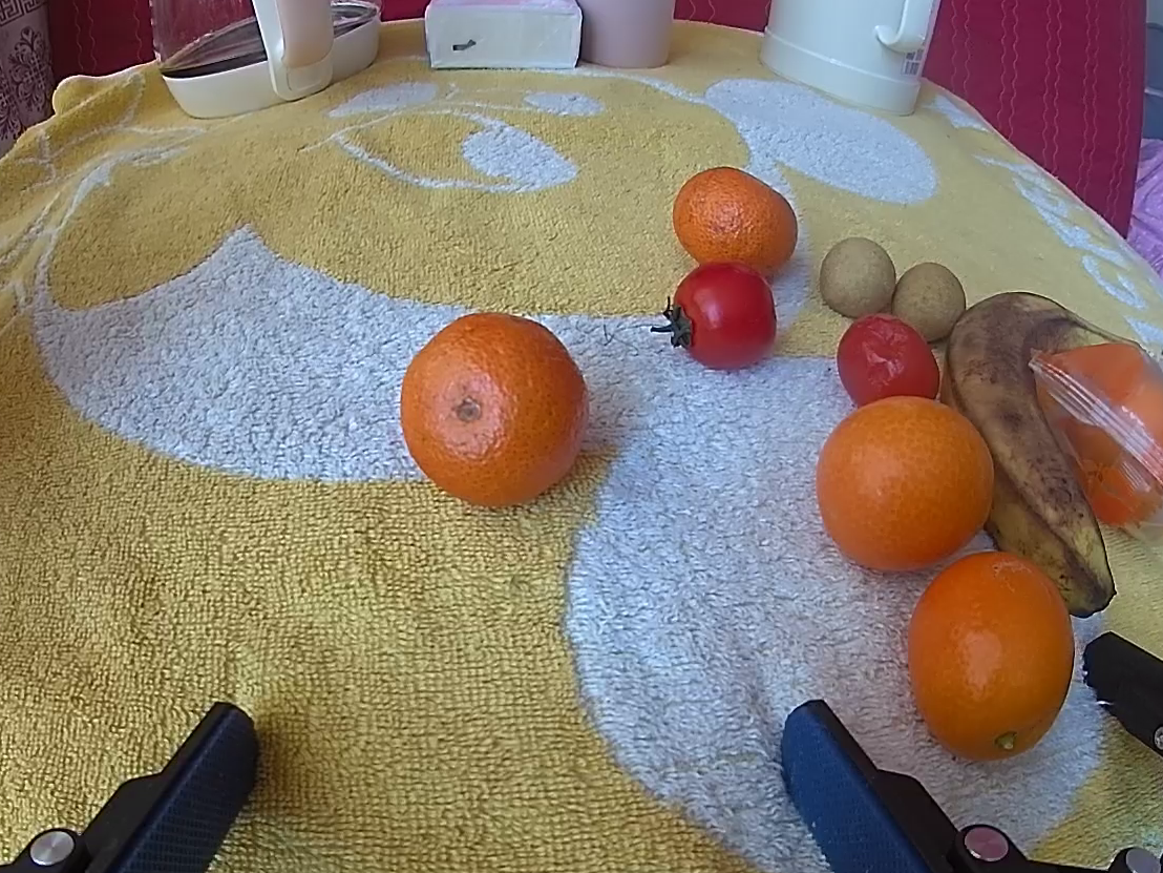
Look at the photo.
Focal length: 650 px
Q1. If the smaller mandarin near (x=735, y=220) were pushed straight toward the lone mandarin near (x=492, y=408), which way would it move from the camera's view, right or left?
A1. Left

Q2. If someone wrongly assumed the tissue pack near (x=502, y=15) and the smaller mandarin near (x=735, y=220) were equally far from the camera, would they overestimate or underestimate how big the tissue pack near (x=502, y=15) is compared with the smaller mandarin near (x=735, y=220)?
A2. Underestimate

Q3. Does the left side of the frame lie nearer to the yellow-and-white towel near (x=311, y=598) than the right side does?
A3. Yes

Q4. Which way would you flick the smaller mandarin near (x=735, y=220), left or right from the camera's view, to widen its gap to the tissue pack near (x=502, y=15)?
A4. Right

Q5. Which of the lone mandarin near (x=492, y=408) or the tissue pack near (x=502, y=15) sits with a smaller gap to the image's upper border?
A5. The tissue pack

